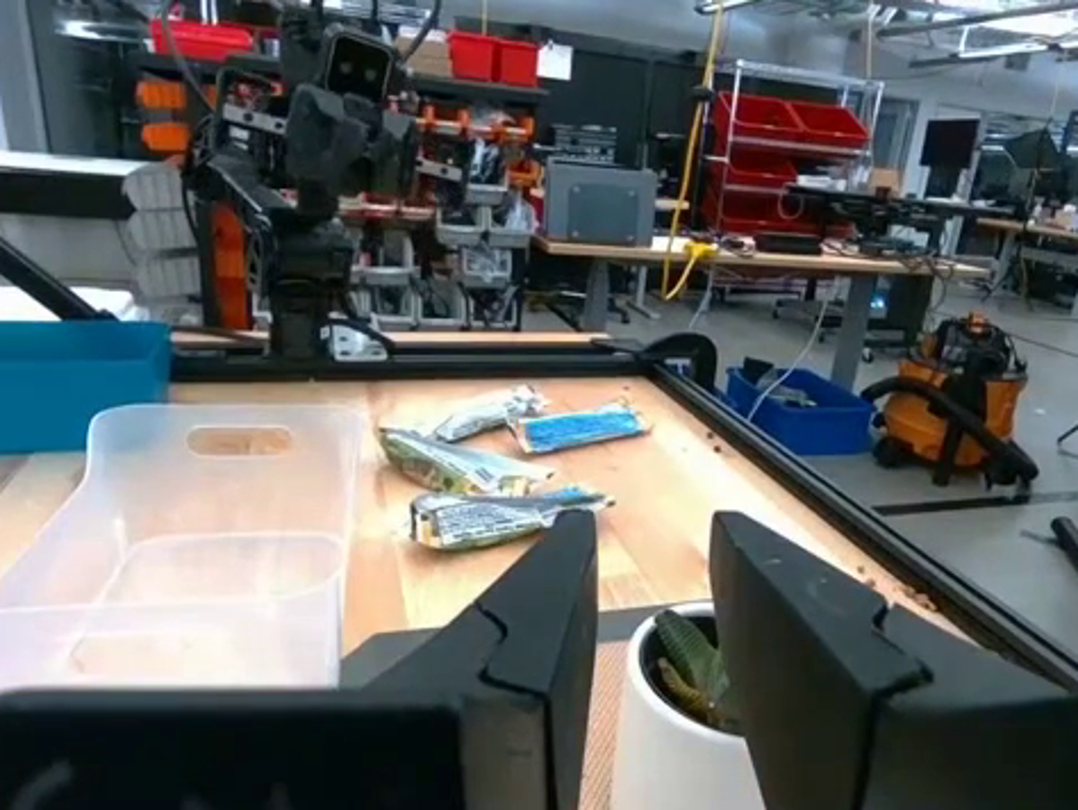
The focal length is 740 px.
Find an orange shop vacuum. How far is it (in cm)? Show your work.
Pixel: (947, 419)
Edge pixels: (937, 330), (954, 472)
Size in pixels = √((954 - 937)² + (472 - 330)²) = 143 px
Actual size ≈ 52.9 cm
Distance = focal length · actual size / size in pixels = 740 · 52.9 / 143 = 273.7 cm
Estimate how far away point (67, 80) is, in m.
4.19
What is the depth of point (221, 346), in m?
0.73
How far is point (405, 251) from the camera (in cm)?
233.3
